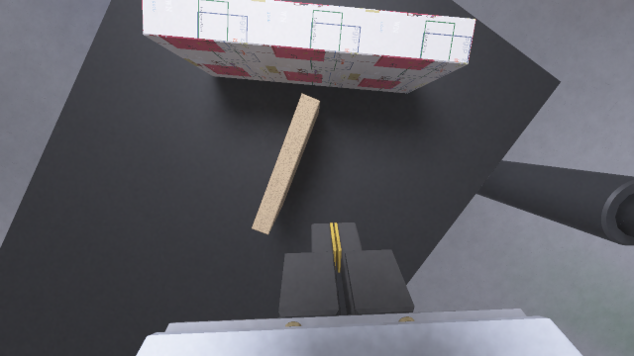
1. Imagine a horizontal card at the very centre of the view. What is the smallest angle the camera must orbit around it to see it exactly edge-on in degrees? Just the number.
80
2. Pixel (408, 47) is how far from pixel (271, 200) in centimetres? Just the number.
16.3
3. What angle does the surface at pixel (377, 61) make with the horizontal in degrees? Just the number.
90
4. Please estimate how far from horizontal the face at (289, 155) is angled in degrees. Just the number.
0
